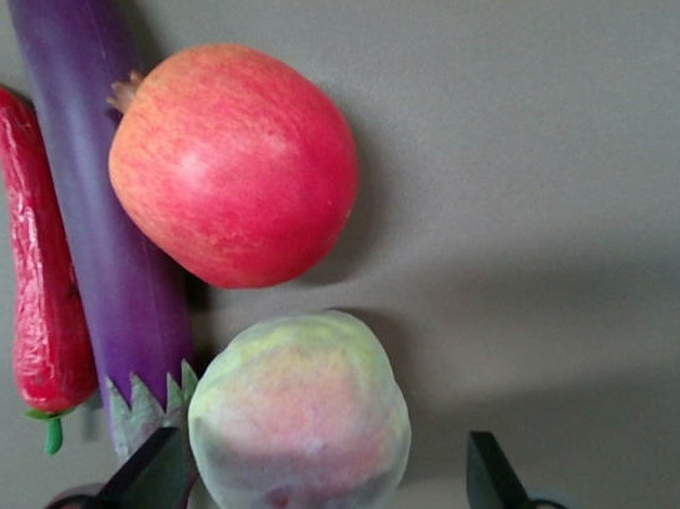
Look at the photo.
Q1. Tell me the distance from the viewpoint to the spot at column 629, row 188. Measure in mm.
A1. 177 mm

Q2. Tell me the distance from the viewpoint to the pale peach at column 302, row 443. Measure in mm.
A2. 141 mm

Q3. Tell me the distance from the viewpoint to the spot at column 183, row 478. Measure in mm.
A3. 151 mm

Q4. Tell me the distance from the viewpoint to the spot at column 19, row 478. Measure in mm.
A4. 239 mm

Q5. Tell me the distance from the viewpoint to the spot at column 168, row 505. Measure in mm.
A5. 140 mm

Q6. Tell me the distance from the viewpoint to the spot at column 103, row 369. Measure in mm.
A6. 186 mm

